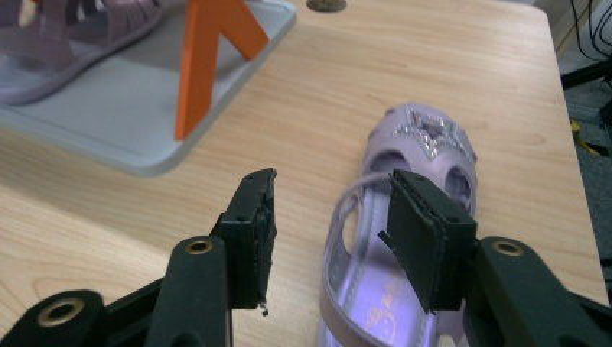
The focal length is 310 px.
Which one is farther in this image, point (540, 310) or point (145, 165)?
point (145, 165)

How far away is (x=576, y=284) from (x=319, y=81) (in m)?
0.23

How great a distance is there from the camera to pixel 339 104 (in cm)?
26.5

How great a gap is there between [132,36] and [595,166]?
146.5 cm

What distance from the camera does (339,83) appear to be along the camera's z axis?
282mm

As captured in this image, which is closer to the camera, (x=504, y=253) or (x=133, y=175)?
(x=504, y=253)

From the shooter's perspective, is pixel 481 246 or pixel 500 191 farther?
pixel 500 191

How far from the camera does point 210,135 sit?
242 millimetres

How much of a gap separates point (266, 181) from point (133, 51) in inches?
11.18

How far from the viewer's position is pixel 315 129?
24.7cm

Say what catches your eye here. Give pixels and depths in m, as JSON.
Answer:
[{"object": "lilac sandal", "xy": [422, 142], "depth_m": 0.174}]

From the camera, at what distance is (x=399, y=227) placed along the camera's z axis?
0.09 m

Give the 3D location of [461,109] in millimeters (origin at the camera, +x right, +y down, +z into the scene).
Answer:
(131, -54, 263)

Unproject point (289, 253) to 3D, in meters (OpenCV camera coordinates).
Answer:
(-0.009, 0.047, 0.185)

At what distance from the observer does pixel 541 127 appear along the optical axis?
0.822 ft

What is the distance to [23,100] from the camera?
0.809ft

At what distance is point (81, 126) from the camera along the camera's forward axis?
237 millimetres

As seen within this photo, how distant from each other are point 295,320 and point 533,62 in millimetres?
326
